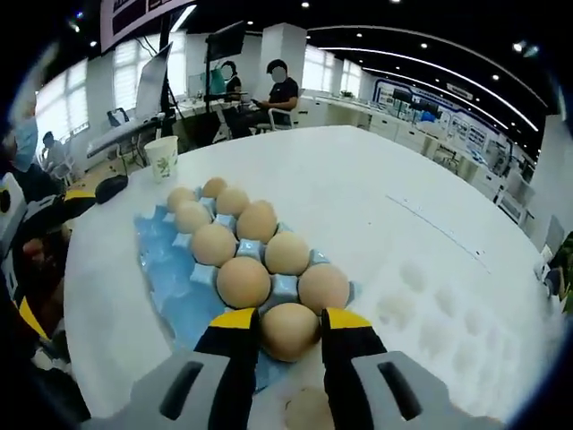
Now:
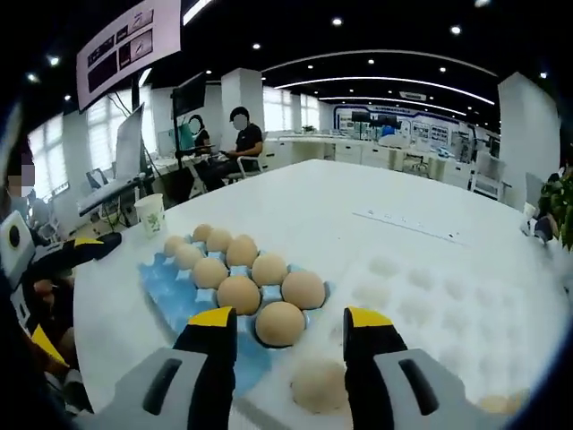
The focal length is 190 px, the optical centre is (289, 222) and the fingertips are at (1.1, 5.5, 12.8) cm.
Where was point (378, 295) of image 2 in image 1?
[401, 308]
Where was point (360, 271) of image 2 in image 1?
[388, 275]
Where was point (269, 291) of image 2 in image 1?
[284, 283]
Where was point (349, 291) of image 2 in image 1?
[375, 299]
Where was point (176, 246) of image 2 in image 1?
[179, 203]
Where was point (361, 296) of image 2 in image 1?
[385, 307]
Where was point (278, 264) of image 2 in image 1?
[299, 249]
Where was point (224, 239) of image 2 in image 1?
[238, 202]
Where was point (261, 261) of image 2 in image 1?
[280, 241]
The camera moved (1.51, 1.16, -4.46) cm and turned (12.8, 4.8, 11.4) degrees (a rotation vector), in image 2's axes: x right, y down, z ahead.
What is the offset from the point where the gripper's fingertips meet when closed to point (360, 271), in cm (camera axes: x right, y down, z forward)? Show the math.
Same point in image 1: (388, 275)
Lens distortion: too large to triangulate
Estimated depth ≈ 19.8 cm
Right of the camera ≈ 8.0 cm
Down from the camera ≈ 5.6 cm
From the fingertips = (right, down, depth) − fingertips = (8.0, 5.6, 19.8) − (1.1, 5.5, 12.8) = (6.9, 0.1, 7.0) cm
Between the fingers? no
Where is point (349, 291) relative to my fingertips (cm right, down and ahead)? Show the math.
Same point in image 1: (375, 299)
Lens distortion: large, but it mostly cancels out here
Corrected for the turn = (375, 299) rotated by (-12.8, -4.8, -11.4) degrees = (384, 330)
Shift in y = 330 − 291 = 39 px
Pixels from centre = 330 − 222 = 108 px
Depth = (focal length × move down − pixels from centre × move ahead) ÷ shift = (190 × 1.16 − 108 × (-4.46)) ÷ 39 = (220.4 − (-481.68)) ÷ 39 = 702.08 ÷ 39 = 18.0 cm
Right of the camera ≈ 6.2 cm
Down from the camera ≈ 7.2 cm
From the fingertips = (right, down, depth) − fingertips = (6.2, 7.2, 18.0) − (1.1, 5.5, 12.8) = (5.1, 1.7, 5.2) cm
Between the fingers? no
